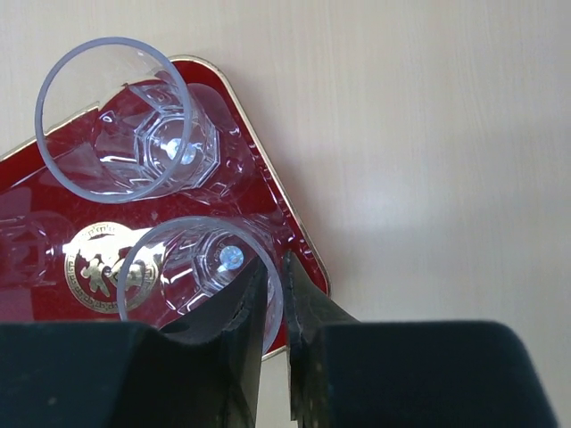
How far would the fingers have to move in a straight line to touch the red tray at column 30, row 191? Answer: 0.168 m.
